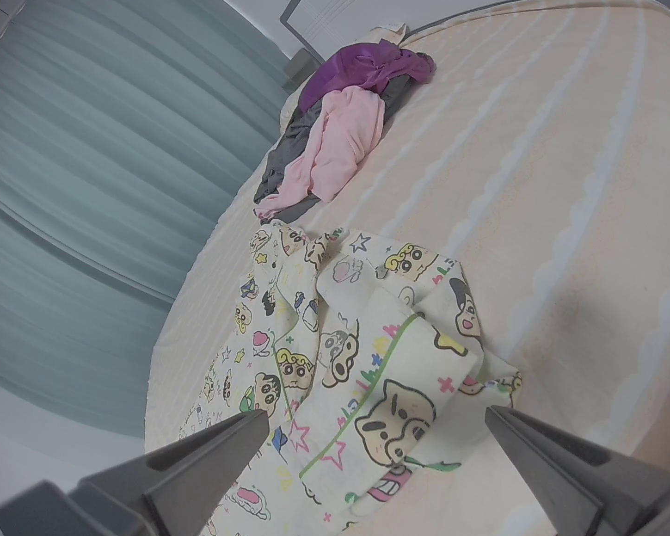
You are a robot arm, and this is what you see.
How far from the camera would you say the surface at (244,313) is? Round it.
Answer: That's 14 in.
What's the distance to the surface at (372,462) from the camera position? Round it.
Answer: Somewhere near 4 in.
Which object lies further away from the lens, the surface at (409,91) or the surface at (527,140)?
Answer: the surface at (409,91)
